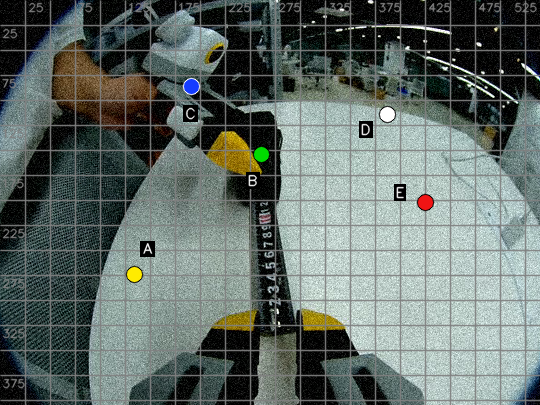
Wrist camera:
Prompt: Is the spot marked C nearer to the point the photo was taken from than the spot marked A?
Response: no

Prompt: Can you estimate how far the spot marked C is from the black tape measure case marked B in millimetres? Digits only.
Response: 117

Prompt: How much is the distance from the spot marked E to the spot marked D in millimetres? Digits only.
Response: 381

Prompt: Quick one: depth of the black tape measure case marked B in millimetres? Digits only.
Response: 183

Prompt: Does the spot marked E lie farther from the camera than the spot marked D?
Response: no

